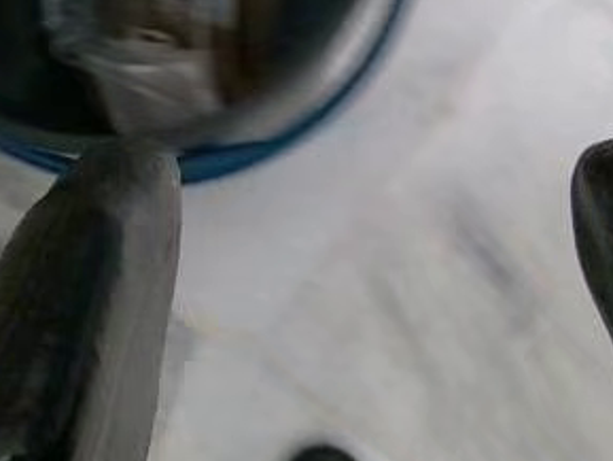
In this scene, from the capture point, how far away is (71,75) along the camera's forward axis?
62.5cm

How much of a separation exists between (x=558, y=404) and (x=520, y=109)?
225 mm

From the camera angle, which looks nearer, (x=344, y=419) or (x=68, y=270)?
(x=68, y=270)

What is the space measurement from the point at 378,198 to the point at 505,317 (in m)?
0.131

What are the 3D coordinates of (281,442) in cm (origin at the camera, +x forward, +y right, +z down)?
(68.2, -2.2, 15.9)

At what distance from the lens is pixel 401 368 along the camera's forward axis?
68.1 centimetres

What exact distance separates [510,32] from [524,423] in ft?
0.987

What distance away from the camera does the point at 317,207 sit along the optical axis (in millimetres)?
685

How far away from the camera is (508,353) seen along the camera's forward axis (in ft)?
2.228

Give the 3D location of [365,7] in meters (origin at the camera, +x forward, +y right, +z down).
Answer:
(0.435, 0.030, -0.115)

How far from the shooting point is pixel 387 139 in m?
0.686

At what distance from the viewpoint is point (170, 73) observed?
23.09 inches

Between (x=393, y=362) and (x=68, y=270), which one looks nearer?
(x=68, y=270)

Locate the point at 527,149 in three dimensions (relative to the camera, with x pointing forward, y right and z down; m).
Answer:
(0.685, 0.172, -0.065)

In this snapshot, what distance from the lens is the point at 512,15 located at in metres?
0.689

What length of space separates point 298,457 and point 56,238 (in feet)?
2.051

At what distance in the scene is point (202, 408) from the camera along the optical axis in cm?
68.5

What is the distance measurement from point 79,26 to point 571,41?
0.390 meters

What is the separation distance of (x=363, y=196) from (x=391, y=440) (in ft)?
0.606

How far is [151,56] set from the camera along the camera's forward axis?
602mm
